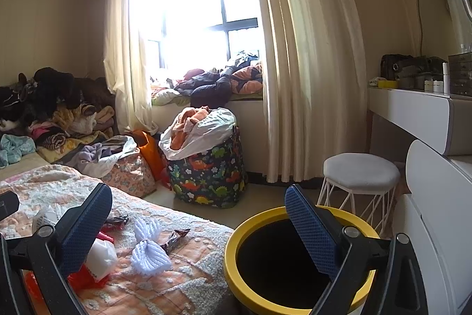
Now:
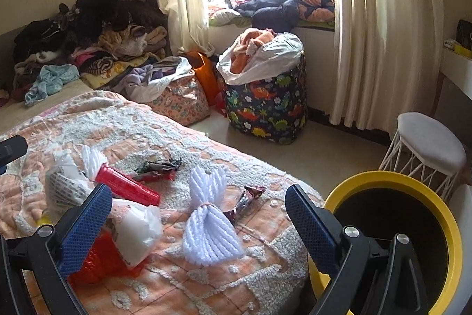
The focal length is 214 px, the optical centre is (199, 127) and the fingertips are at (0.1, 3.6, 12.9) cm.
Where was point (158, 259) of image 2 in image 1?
[116, 278]
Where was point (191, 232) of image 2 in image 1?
[136, 256]
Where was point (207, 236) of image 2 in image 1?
[148, 258]
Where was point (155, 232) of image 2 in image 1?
[112, 256]
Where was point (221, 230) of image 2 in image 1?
[156, 252]
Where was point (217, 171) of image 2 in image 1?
[154, 222]
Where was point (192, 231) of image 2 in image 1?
[137, 255]
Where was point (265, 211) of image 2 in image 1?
[191, 244]
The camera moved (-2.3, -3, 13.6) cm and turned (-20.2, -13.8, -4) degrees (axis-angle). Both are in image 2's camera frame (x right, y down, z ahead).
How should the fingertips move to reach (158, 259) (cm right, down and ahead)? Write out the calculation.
In image 1: (116, 278)
Lens distortion: too large to triangulate
Depth by eye ≈ 20.9 cm
Right of the camera ≈ -4.7 cm
Down from the camera ≈ 15.3 cm
From the fingertips = (right, down, depth) - fingertips = (-4.7, 15.3, 20.9) - (0.1, 3.6, 12.9) = (-4.8, 11.7, 8.0) cm
Between the fingers? no
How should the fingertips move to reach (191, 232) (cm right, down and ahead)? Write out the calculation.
In image 1: (136, 256)
Lens distortion: too large to triangulate
Depth by eye ≈ 20.5 cm
Right of the camera ≈ -0.9 cm
Down from the camera ≈ 11.1 cm
From the fingertips = (right, down, depth) - fingertips = (-0.9, 11.1, 20.5) - (0.1, 3.6, 12.9) = (-1.0, 7.5, 7.6) cm
Between the fingers? no
